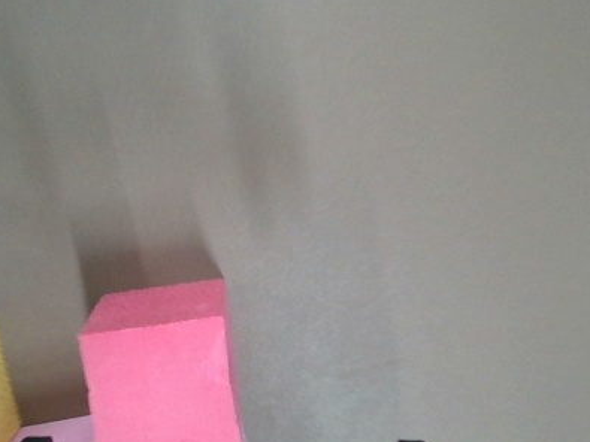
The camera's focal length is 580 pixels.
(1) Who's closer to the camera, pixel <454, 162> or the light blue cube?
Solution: No light blue cube in view, so I can't say.
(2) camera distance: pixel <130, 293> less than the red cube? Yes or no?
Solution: no
